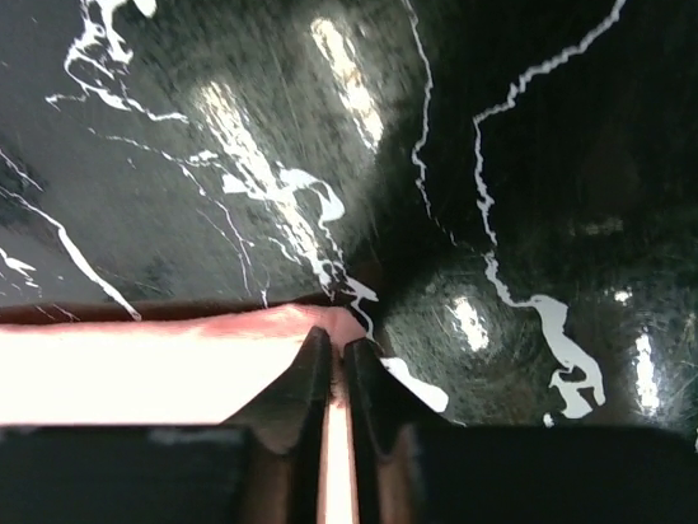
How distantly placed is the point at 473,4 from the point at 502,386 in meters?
0.105

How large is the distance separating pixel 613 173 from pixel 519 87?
2.4 centimetres

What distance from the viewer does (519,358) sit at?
5.30 inches

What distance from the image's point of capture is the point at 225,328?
0.164 meters

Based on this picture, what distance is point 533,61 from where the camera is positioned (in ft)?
0.270

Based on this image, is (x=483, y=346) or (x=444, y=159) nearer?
(x=444, y=159)

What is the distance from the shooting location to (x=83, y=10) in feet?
0.329

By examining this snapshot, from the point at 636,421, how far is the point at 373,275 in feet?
0.281

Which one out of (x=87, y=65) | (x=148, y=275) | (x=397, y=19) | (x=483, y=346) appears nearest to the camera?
(x=397, y=19)

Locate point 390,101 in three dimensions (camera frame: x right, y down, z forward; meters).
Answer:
(0.008, -0.030, 0.095)

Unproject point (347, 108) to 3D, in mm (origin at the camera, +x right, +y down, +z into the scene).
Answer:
(0, -30, 98)

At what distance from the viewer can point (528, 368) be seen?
0.137 metres

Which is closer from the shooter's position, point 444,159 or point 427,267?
point 444,159

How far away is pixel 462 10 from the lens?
3.16 inches

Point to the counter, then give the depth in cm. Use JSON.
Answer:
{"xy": [567, 153], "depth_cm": 9.1}

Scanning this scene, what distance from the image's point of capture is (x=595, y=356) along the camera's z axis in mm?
125

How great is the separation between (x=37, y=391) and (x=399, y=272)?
0.734 ft

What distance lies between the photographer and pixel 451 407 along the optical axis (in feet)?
0.530
